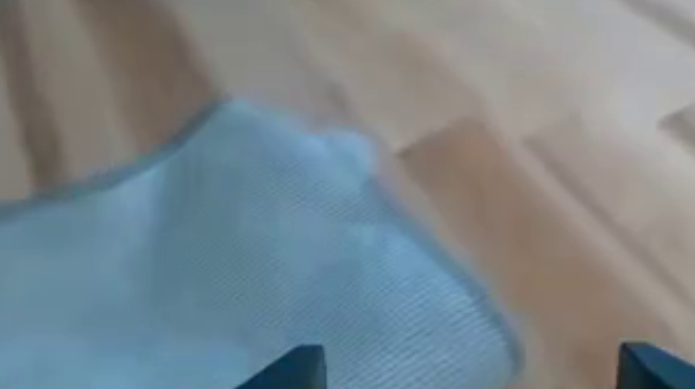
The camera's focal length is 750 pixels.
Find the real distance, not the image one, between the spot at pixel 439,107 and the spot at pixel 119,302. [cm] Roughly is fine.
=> Straight line: 14 cm.
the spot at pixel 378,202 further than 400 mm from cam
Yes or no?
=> no
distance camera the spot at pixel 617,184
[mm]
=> It's about 263 mm away.
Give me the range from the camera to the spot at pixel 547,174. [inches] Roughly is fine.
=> Close to 11 in.
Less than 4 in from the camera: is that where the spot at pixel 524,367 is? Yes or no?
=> no
